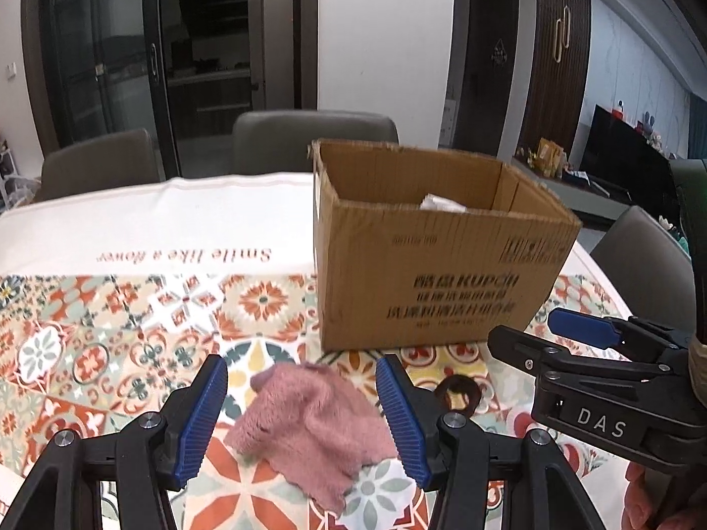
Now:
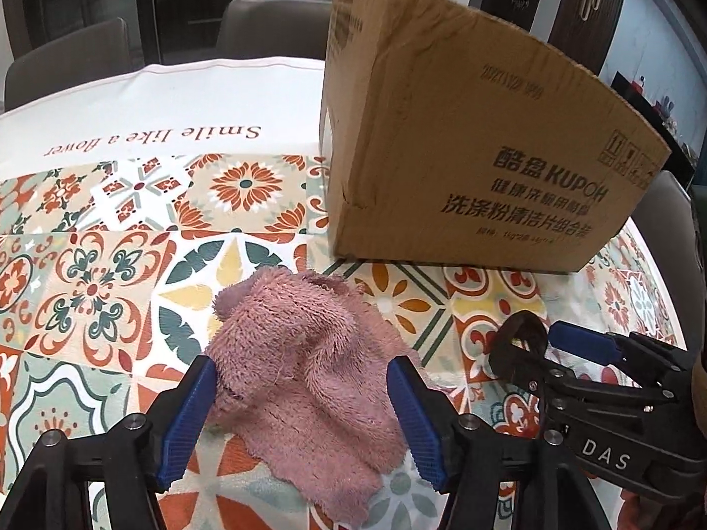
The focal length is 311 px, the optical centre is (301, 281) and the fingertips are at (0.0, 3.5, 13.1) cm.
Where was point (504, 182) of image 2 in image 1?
[425, 294]
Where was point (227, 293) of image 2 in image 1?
[257, 377]
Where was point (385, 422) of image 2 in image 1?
[352, 447]
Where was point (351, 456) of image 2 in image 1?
[333, 467]
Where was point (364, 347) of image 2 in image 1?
[339, 403]
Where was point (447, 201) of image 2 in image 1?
[388, 311]
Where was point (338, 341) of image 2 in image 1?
[321, 399]
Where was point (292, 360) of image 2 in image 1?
[296, 410]
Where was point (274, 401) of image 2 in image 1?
[286, 435]
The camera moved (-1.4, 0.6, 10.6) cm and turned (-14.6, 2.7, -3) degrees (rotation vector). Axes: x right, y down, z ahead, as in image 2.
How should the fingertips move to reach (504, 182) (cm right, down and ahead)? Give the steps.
Same point in image 1: (425, 294)
Lens distortion: too large to triangulate
Depth by eye ≈ 12.8 cm
Right of the camera ≈ 10.4 cm
Down from the camera ≈ -5.0 cm
From the fingertips = (right, down, depth) − fingertips = (10.4, -5.0, 12.8) − (0.0, 3.5, 13.1) = (10.4, -8.5, -0.3) cm
Between the fingers? no
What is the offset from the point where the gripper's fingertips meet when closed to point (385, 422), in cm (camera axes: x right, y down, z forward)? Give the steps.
Same point in image 1: (352, 447)
Lens distortion: too large to triangulate
Depth by eye ≈ 11.3 cm
Right of the camera ≈ 3.4 cm
Down from the camera ≈ 5.7 cm
From the fingertips = (right, down, depth) − fingertips = (3.4, 5.7, 11.3) − (0.0, 3.5, 13.1) = (3.4, 2.2, -1.8) cm
Between the fingers? maybe
